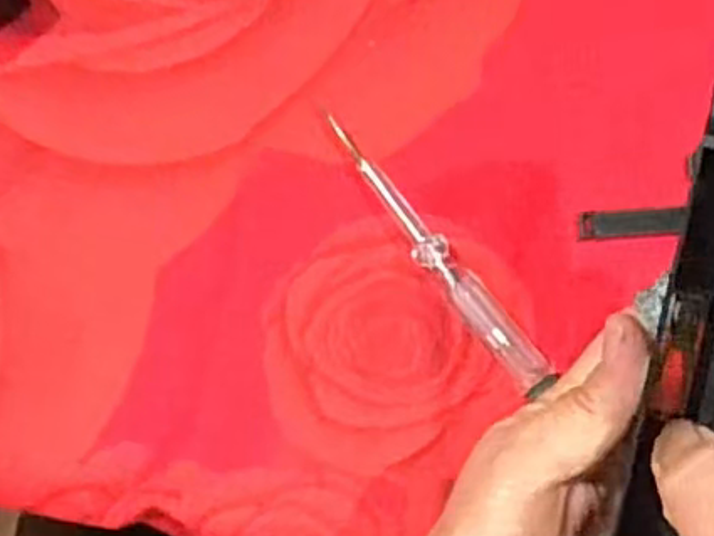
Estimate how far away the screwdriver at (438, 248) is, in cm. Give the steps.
Edge pixels: (325, 116), (550, 388)
Actual size across the view ≈ 12.7 cm
Apparent size = sqrt((550 - 325)^2 + (388 - 116)^2) = 353 px
Focal length ≈ 1000 px
Depth = focal length * actual size / apparent size = 1000 * 12.7 / 353 = 36.0 cm
